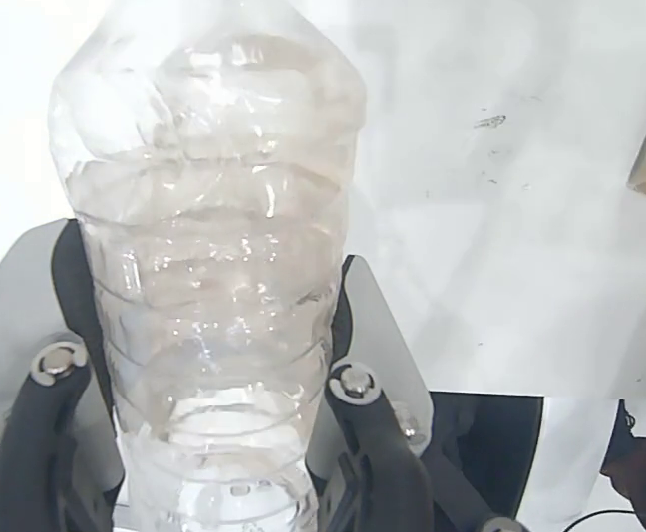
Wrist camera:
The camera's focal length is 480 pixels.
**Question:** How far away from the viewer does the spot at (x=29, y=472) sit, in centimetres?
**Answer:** Roughly 6.7 centimetres.

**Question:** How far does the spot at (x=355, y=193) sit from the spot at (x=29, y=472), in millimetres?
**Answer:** Close to 185 millimetres.

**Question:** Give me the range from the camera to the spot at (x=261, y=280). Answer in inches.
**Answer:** About 4.0 inches from the camera.

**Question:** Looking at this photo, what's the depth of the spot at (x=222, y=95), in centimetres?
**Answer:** I'd say 8.7 centimetres.

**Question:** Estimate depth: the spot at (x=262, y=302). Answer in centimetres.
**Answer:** 10.2 centimetres, roughly.

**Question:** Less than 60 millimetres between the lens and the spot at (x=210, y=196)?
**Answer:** Nope

